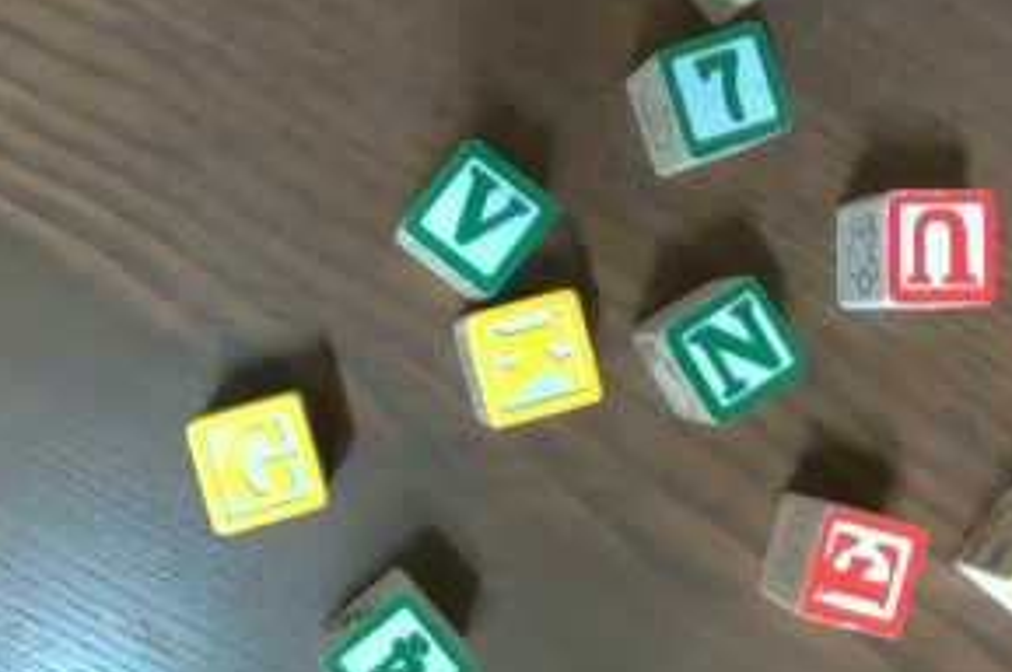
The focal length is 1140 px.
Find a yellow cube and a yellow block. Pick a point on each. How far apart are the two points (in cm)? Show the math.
Yellow cube: at (527, 348), depth ~ 29.3 cm
Yellow block: at (253, 453), depth ~ 29.0 cm
Gap across the image ~ 7.5 cm
Depth gap = 29.3 - 29.0 = 0.3 cm
Distance = sqrt(gap across the image**2 + depth gap**2) = sqrt(7.5**2 + 0.3**2) = 7.5 cm
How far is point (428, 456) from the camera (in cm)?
32.3
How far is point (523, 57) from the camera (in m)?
0.322
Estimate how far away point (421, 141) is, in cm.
32.1
